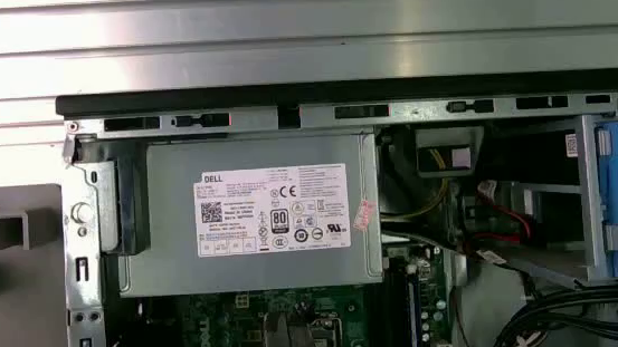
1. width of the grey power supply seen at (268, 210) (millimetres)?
77
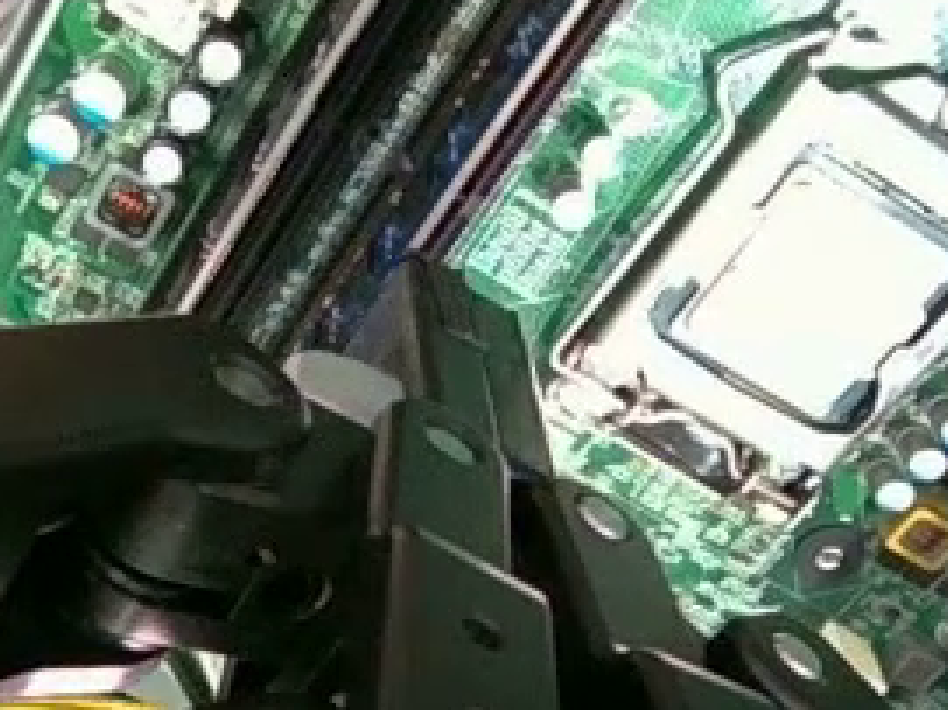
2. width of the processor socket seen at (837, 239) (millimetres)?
65
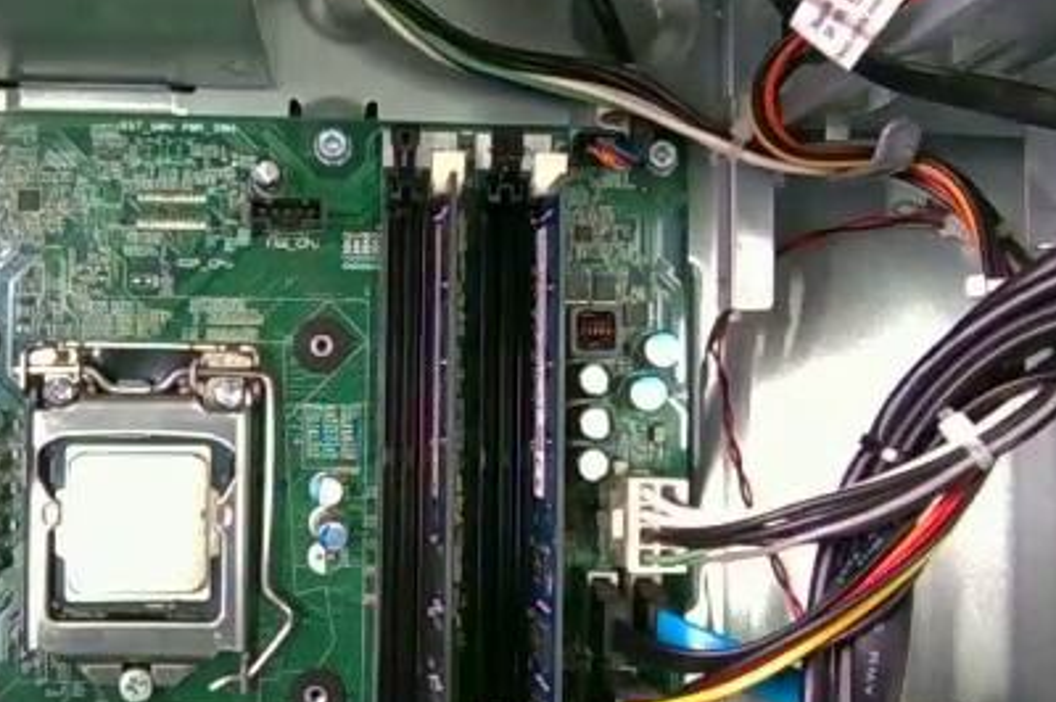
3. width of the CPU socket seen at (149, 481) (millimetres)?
46
